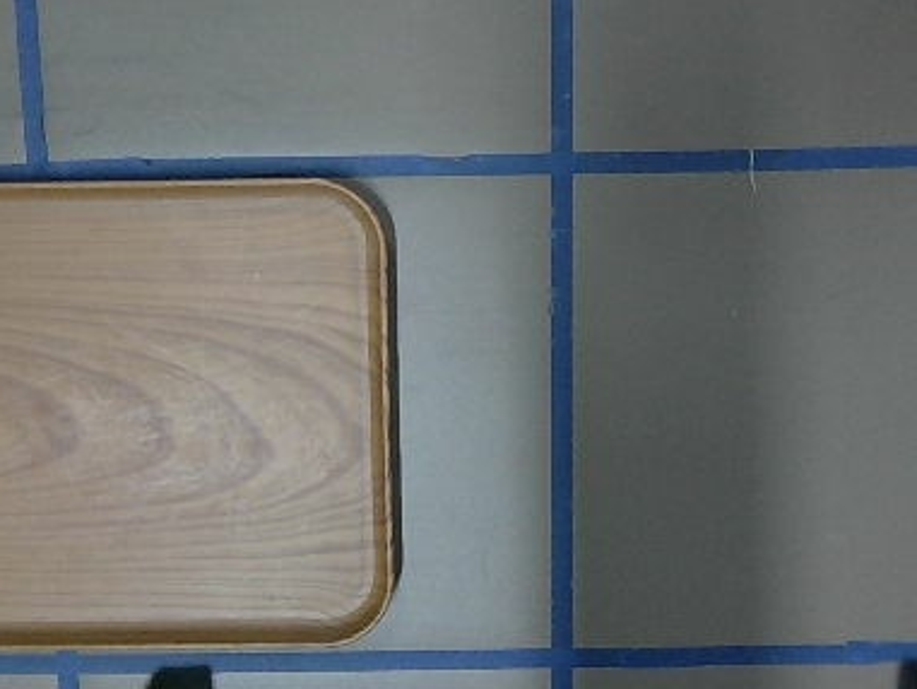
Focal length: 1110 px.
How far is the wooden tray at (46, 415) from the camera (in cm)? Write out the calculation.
Physical span: about 22.2 cm
Opposite edges: (54, 186), (59, 644)
Span in the image = sqrt((59 - 54)^2 + (644 - 186)^2) = 458 px
Distance from the camera = focal length * physical span / span in the image = 1110 * 22.2 / 458 = 53.8 cm
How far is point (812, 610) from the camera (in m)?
0.539
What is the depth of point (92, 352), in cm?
52.4
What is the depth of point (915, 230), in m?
0.515
